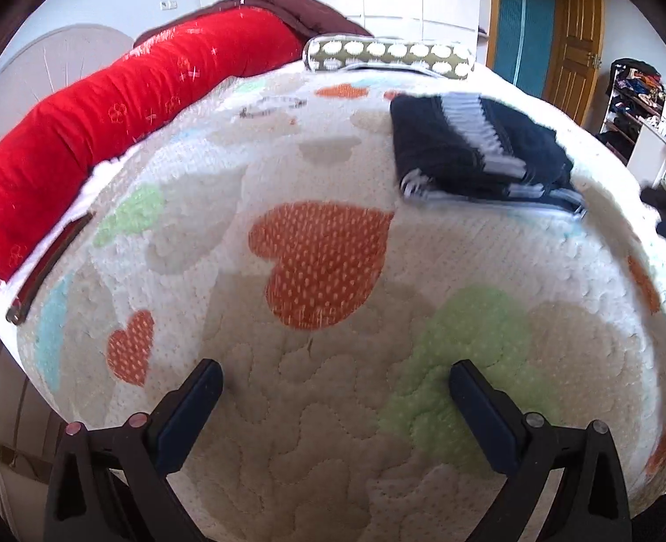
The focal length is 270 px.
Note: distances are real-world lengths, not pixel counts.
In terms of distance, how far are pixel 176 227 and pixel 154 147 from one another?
232 mm

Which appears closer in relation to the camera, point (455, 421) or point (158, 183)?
point (455, 421)

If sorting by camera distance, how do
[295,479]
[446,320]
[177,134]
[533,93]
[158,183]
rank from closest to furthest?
[295,479]
[446,320]
[158,183]
[177,134]
[533,93]

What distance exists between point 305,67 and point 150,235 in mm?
635

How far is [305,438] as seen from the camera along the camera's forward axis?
9.4 centimetres

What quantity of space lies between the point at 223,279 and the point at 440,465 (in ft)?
0.465

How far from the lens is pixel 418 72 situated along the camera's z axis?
487 mm

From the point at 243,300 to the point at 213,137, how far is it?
250 millimetres

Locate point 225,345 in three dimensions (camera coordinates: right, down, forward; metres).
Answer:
(-0.051, 0.035, 0.119)

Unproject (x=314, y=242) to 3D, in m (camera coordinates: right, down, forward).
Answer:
(-0.011, -0.016, 0.155)

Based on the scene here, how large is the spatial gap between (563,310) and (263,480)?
6.97 inches

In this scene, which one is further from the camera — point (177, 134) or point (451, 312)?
point (177, 134)

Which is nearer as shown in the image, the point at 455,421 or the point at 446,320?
the point at 455,421

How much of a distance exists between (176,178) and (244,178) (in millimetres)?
85

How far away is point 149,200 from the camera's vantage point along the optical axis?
0.207 metres

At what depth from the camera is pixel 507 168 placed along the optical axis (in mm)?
138

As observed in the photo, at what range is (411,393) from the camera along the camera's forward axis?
0.332 ft

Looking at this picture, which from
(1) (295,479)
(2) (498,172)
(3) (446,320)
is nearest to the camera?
(1) (295,479)

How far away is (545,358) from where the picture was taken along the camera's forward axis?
100 mm

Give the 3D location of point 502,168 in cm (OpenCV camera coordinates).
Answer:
(10.7, -6.6, 13.9)

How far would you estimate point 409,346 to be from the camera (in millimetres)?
113

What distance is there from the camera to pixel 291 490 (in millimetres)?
80

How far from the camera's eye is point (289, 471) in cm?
8.5
